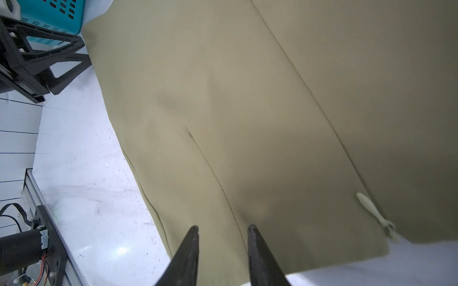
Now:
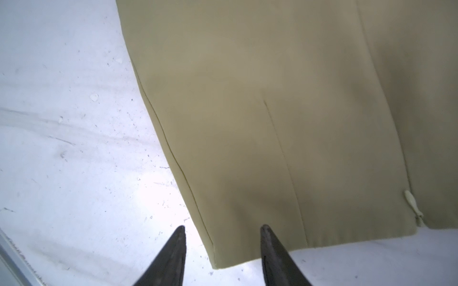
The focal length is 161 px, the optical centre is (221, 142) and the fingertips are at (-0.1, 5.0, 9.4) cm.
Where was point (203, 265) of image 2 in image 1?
out of view
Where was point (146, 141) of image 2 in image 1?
[135, 190]
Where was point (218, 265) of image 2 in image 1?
out of view
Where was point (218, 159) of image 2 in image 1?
[176, 194]
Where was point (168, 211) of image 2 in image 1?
[155, 247]
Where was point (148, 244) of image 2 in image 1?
[149, 278]
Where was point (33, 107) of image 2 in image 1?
[83, 181]
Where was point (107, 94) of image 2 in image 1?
[112, 160]
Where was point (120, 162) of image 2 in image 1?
[124, 210]
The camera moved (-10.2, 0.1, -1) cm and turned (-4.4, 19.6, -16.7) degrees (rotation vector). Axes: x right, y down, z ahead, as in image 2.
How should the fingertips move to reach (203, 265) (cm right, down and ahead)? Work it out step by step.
Same point in image 1: out of view, so can't triangulate
Depth: about 14.2 cm
Right of the camera: about -1.6 cm
Down from the camera: about 10.2 cm
From the fingertips = (right, down, depth) - fingertips = (-1.6, 10.2, 14.2) - (-0.1, 5.0, 9.4) = (-1.5, 5.2, 4.8) cm
Between the fingers? no
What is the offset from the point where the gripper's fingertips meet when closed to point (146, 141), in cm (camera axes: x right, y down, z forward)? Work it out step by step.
Same point in image 1: (135, 190)
Lens distortion: small
Corrected for the turn = (135, 190) rotated by (4.4, -19.6, 16.7) degrees = (34, 146)
Disparity in x = 34 - 146 = -112 px
Pixels from centre = 34 - 221 = -187 px
Depth = (focal length * move right - pixels from centre * move ahead) / disparity = (161 * (-10.2) - (-187) * (-1)) / (-112) = (-1642.2 - 187) / (-112) = -1829.2 / (-112) = 16.3 cm
Right of the camera = (x - centre x) * depth / focal length = (146 - 221) * 16.3 / 161 = -7.6 cm
Down from the camera = (y - centre y) * depth / focal length = (141 - 142) * 16.3 / 161 = -0.1 cm
From the fingertips = (right, down, depth) - fingertips = (-7.6, -0.1, 16.3) - (-0.1, 5.0, 9.4) = (-7.5, -5.1, 6.9) cm
Between the fingers? no
